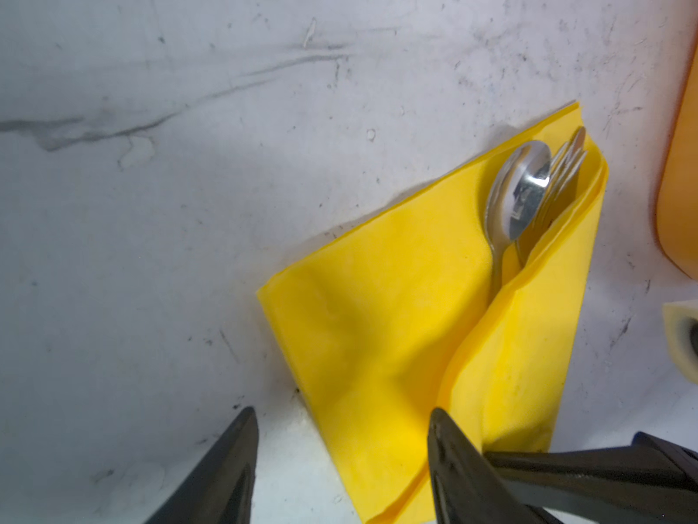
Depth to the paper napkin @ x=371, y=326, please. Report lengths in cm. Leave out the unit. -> 11.6
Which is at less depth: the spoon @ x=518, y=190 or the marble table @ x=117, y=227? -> marble table
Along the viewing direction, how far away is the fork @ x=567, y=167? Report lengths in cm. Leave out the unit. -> 15.2
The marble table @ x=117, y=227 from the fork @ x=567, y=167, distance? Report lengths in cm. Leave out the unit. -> 19.4
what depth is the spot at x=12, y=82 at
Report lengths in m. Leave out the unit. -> 0.071
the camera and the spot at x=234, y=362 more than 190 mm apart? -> no
